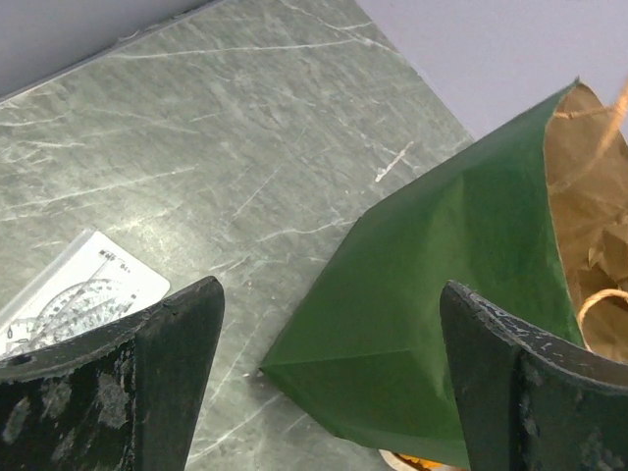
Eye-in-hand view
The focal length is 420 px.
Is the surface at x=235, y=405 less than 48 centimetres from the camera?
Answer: yes
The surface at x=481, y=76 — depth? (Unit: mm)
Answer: 601 millimetres
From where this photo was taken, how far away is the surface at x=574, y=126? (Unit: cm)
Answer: 27.2 centimetres
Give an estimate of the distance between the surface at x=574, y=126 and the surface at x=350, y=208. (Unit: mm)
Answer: 265 millimetres
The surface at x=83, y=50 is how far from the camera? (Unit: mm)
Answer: 415 millimetres
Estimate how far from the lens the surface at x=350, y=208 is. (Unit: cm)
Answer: 49.7 centimetres
